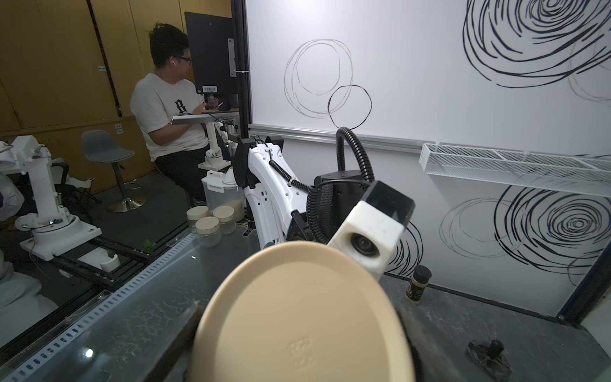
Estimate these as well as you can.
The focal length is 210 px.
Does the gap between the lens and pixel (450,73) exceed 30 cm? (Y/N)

Y

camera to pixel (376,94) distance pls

approximately 57.9 cm

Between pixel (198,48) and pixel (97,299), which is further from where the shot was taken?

pixel (198,48)

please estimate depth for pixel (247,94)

approximately 68.7 cm

